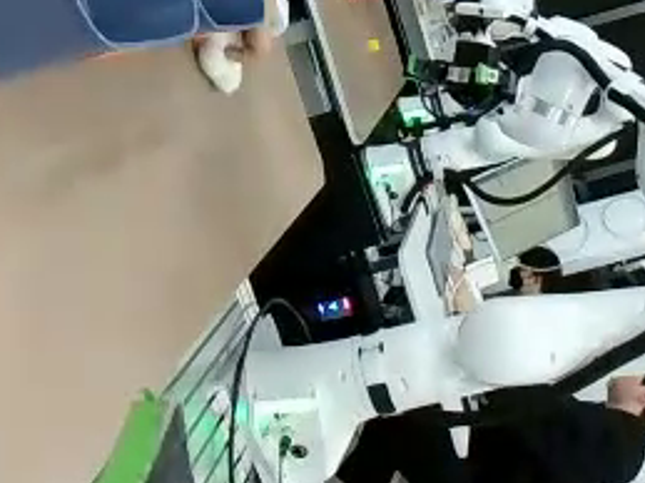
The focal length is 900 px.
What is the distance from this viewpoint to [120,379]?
2.006 ft

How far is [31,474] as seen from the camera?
49.0 centimetres

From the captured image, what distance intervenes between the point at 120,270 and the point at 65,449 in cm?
16.3

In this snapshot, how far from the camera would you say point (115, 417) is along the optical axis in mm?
590

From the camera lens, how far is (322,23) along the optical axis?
2162 millimetres

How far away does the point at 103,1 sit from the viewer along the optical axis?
668 mm

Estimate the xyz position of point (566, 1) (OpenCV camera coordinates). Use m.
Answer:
(1.169, -1.152, 4.127)

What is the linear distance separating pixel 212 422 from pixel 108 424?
0.482 metres

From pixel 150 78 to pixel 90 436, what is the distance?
351 mm

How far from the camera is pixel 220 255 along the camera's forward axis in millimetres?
840

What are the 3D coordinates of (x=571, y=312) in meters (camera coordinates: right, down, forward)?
(0.294, 0.087, 1.043)

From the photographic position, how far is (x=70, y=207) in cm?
60.6

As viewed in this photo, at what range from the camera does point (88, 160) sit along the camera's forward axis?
643mm

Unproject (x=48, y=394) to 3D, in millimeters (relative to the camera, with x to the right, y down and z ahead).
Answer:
(-166, 94, 526)

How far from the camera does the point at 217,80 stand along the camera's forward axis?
3.044 feet
